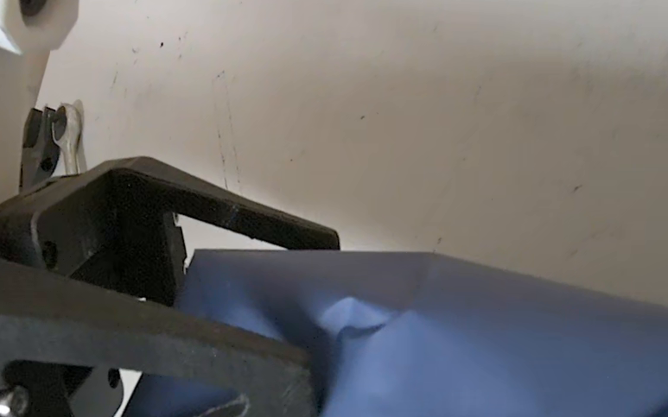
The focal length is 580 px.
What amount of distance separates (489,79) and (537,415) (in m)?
0.184

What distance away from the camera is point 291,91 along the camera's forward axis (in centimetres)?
33.1

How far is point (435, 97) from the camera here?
0.272 meters

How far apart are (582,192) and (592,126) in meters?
0.022

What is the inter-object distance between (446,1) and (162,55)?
22.4cm

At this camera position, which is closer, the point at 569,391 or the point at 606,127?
the point at 569,391

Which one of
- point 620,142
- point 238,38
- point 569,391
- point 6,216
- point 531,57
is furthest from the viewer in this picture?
point 238,38

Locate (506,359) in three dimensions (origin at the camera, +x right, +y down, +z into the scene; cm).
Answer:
(2.8, 2.4, 9.9)

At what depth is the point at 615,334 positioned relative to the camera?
0.094 m

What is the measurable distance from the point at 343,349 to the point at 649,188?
0.142 metres

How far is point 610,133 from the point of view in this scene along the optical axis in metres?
0.226

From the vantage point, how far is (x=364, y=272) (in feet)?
0.415

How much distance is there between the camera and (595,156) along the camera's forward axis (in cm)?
22.7

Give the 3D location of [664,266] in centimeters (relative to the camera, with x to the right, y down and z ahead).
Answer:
(10.3, 2.0, 20.5)

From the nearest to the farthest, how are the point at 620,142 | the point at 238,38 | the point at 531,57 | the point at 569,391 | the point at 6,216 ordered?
the point at 569,391 < the point at 6,216 < the point at 620,142 < the point at 531,57 < the point at 238,38

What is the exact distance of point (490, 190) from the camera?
0.246 metres

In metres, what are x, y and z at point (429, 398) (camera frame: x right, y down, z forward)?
(0.017, 0.032, 0.104)

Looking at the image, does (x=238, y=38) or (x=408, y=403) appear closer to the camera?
(x=408, y=403)

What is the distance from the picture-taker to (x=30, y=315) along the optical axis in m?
0.108

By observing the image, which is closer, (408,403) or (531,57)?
(408,403)

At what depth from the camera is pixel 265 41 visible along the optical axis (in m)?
0.354

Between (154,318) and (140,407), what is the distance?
3.6 centimetres

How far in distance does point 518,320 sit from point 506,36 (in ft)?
0.588
